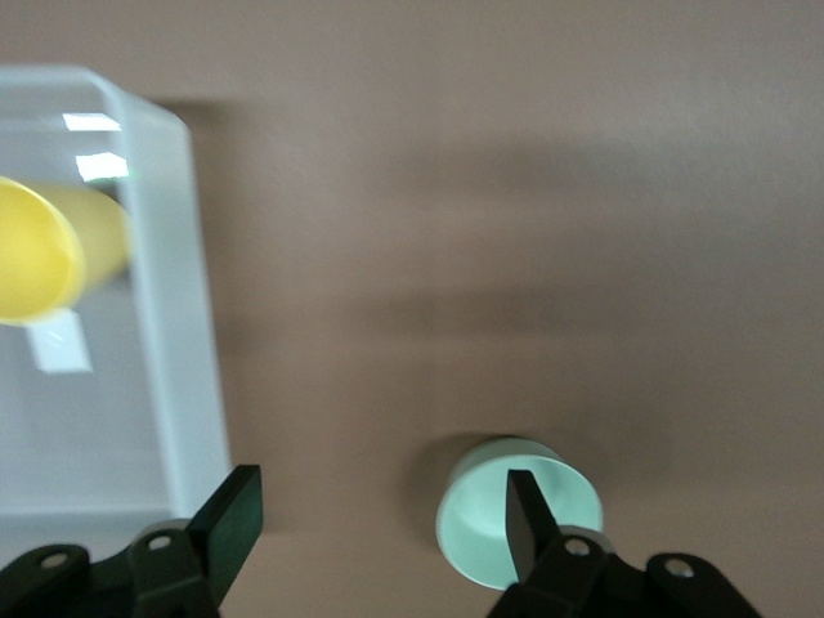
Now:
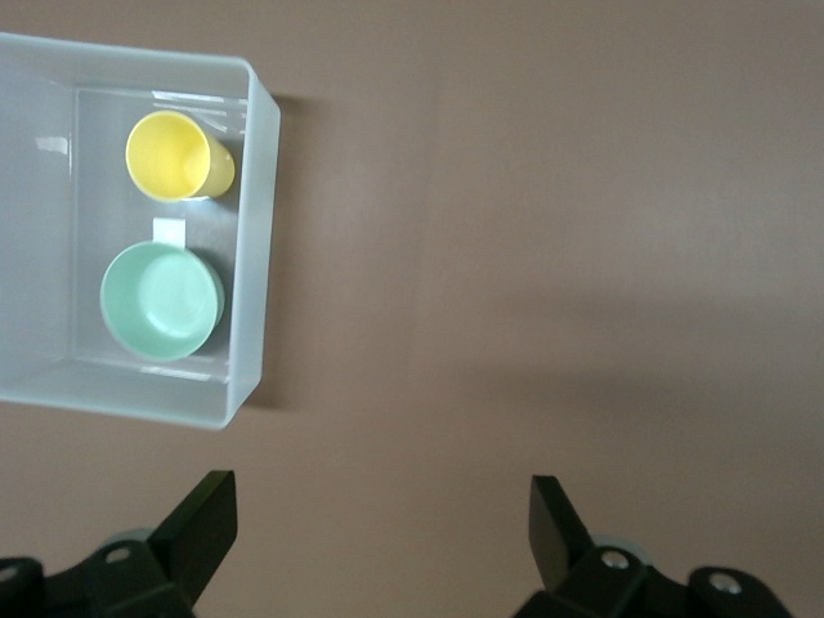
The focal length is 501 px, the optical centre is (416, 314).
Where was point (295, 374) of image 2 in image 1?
[284, 486]
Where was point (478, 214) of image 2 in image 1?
[512, 241]
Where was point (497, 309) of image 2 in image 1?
[550, 367]
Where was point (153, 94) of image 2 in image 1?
out of view
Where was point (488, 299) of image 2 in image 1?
[536, 355]
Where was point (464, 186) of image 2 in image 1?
[487, 203]
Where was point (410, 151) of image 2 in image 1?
[400, 160]
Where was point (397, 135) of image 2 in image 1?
[376, 139]
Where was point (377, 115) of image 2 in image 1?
[341, 109]
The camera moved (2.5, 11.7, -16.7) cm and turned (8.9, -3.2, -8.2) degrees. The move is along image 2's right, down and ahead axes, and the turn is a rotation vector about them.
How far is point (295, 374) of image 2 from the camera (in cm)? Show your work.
Match in image 1: (284, 486)
Lens distortion: small
Without the rotation = (284, 486) rotated by (-8.9, 3.2, 8.2) degrees = (276, 555)
Parallax in y = 555 - 374 = 181 px
Pixels from centre = 555 - 314 = 241 px
Depth = (focal length * move down - pixels from centre * move ahead) / parallax = (501 * 11.7 - 241 * (-16.7)) / 181 = (5861.7 - (-4024.7)) / 181 = 9886.4 / 181 = 54.6 cm
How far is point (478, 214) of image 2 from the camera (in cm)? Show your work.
Match in image 1: (512, 241)
Lens distortion: small
Without the rotation = (512, 241) rotated by (-8.9, 3.2, 8.2) degrees = (544, 335)
Parallax in y = 335 - 214 = 121 px
Pixels from centre = 335 - 314 = 21 px
Depth = (focal length * move down - pixels from centre * move ahead) / parallax = (501 * 11.7 - 21 * (-16.7)) / 121 = (5861.7 - (-350.7)) / 121 = 6212.4 / 121 = 51.3 cm
